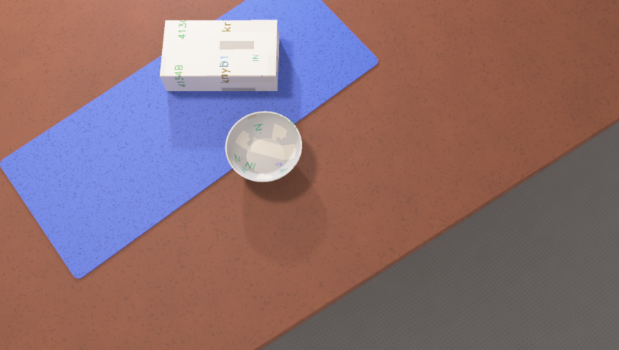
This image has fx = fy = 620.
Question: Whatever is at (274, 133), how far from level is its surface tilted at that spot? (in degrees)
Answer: About 49°

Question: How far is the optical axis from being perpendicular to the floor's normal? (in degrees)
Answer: About 69°

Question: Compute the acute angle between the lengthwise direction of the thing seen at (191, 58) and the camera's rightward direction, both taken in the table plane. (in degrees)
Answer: About 0°

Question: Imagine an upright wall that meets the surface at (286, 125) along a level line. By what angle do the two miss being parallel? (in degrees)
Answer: About 28°

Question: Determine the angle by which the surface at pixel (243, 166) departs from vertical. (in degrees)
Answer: About 39°

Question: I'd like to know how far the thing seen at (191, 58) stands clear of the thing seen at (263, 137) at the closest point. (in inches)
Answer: About 2.0 inches

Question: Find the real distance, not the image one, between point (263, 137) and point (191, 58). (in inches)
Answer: About 5.8 inches

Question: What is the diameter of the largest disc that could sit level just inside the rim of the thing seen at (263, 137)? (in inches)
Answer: About 3.8 inches

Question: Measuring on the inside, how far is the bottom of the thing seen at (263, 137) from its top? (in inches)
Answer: About 1.3 inches

